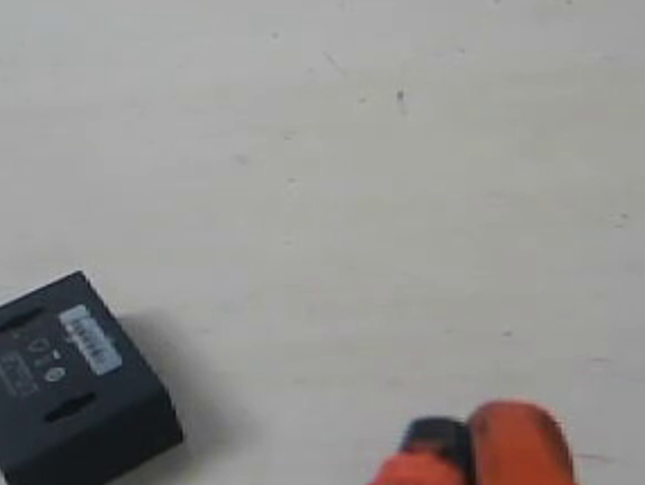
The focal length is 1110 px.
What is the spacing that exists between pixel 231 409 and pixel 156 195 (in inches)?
5.73

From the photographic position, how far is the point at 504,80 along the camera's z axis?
0.543 meters

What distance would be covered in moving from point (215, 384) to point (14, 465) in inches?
2.89

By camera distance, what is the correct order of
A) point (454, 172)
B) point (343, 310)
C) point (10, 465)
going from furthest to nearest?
point (454, 172) → point (343, 310) → point (10, 465)

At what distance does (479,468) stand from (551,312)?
30.9 centimetres

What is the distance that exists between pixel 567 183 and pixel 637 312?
0.284 feet

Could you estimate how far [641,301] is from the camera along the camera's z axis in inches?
15.69

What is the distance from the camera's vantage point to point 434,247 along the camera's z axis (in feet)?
1.463

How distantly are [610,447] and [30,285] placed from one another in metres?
0.243

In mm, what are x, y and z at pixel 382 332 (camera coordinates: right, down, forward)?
(22, 33, 410)

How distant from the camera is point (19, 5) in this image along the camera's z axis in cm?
69.4

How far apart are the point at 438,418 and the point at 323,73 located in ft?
0.837

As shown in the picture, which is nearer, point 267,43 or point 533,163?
point 533,163

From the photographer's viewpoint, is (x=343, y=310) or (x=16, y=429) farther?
(x=343, y=310)

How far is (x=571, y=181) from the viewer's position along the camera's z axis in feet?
1.526

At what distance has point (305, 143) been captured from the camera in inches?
20.60

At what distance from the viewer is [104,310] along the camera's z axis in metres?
0.404

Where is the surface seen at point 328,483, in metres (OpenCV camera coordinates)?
(0.002, 0.076, 0.359)

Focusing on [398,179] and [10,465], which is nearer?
[10,465]

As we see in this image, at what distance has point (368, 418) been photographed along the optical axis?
1.240 feet

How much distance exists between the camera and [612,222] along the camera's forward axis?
0.438 m

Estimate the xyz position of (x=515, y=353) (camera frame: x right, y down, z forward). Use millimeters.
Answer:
(68, 39, 389)

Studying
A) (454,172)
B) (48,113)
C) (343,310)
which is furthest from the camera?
(48,113)
